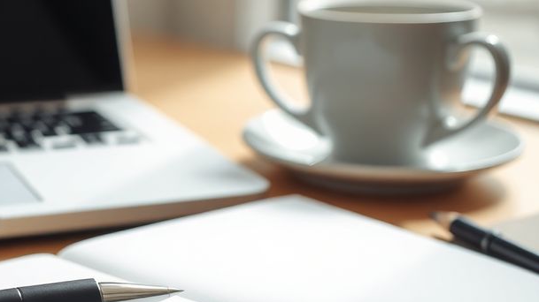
Q: At what distance from the camera does the cup handle near (496, 87) appear?
A: approximately 69.5 cm
Q: Quick one: the white saucer or the cup handle near (496, 87), which is bigger?
A: the white saucer
Q: Depth reading at the white saucer?
A: approximately 69.9 cm
